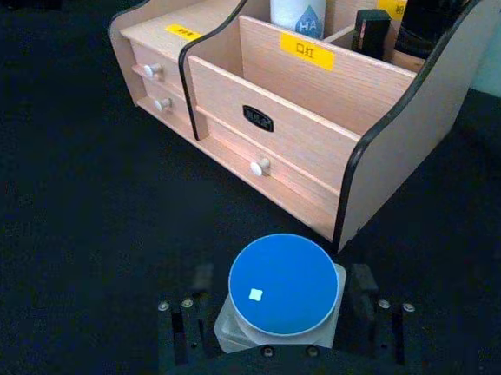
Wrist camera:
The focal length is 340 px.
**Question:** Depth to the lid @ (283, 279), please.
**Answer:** 162mm

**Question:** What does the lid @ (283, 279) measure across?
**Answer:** 52mm

